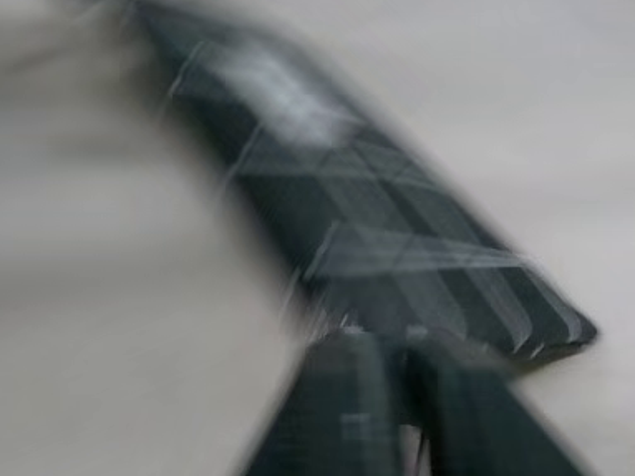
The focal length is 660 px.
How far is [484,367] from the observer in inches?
3.07

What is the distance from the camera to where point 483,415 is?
0.226 feet

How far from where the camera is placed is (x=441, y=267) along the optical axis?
0.655ft

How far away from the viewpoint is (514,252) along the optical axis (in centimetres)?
24.7

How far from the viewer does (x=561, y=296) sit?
0.23 m

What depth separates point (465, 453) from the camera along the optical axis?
6.6 cm

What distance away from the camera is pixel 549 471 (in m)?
0.06
